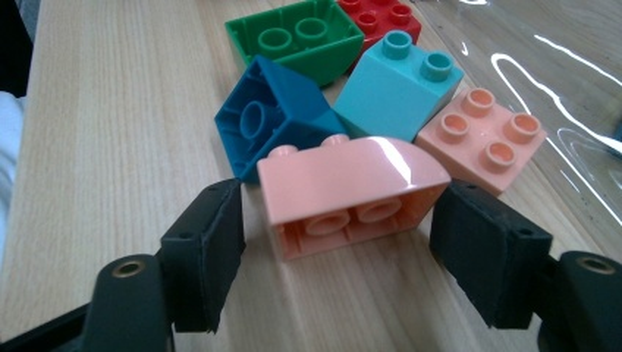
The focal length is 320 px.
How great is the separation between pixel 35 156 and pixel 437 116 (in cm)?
15.3

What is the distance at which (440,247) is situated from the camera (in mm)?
85

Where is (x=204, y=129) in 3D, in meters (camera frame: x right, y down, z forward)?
(-0.044, -0.019, 0.132)

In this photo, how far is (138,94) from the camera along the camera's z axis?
142 millimetres

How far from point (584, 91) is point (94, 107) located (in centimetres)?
21.6

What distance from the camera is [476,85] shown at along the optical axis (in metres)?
0.143

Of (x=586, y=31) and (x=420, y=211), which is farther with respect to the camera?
(x=586, y=31)

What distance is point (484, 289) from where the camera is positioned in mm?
69

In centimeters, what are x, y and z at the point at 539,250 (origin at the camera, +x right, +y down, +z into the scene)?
(4.4, 1.4, 6.1)

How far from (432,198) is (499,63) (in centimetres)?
10.9

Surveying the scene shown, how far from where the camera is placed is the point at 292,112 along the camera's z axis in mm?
96

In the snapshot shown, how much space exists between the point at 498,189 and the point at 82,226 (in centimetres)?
13.7

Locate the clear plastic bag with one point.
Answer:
[558,66]

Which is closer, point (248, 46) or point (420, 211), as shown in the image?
point (420, 211)

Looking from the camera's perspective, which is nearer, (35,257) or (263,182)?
(263,182)

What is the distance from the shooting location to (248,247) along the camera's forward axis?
10.6 centimetres

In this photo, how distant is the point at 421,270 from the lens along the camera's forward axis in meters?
0.102

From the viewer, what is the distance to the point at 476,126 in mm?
107
